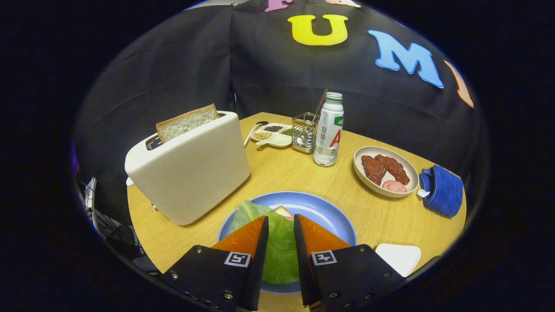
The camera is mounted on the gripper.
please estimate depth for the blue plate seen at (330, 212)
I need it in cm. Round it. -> approximately 22cm
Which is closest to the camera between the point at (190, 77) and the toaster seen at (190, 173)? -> the toaster seen at (190, 173)
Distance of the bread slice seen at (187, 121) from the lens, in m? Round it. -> approximately 0.19m
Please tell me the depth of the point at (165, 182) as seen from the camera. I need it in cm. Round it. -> approximately 15cm
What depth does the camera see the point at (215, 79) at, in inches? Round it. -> approximately 27in
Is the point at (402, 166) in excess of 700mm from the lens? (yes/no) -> no
